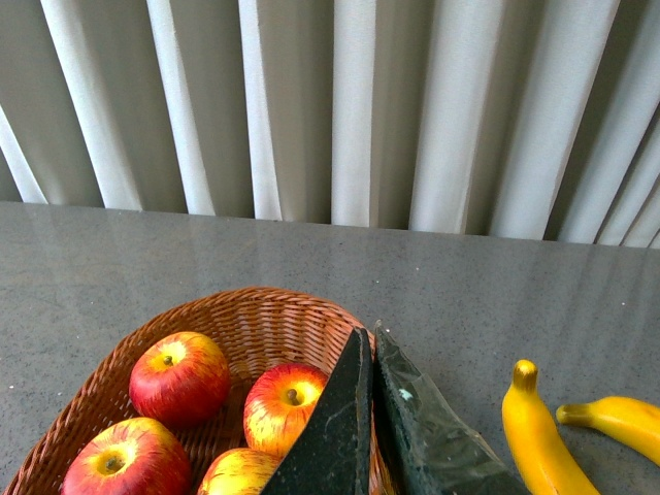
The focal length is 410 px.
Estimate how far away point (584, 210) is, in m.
0.63
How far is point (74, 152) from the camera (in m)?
0.69
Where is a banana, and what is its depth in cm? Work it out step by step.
Location: (547, 464)
Edges: (511, 451), (556, 428)
Size in the image = sqrt((556 - 511)^2 + (451 - 428)^2) = 51 px
Real size: about 3.8 cm
Depth = focal length * real size / size in the image = 410 * 3.8 / 51 = 30.5 cm
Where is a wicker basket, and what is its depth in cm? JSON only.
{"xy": [264, 327], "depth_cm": 40.7}
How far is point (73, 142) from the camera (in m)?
0.69
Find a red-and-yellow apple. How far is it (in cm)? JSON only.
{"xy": [281, 402], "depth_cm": 27.8}
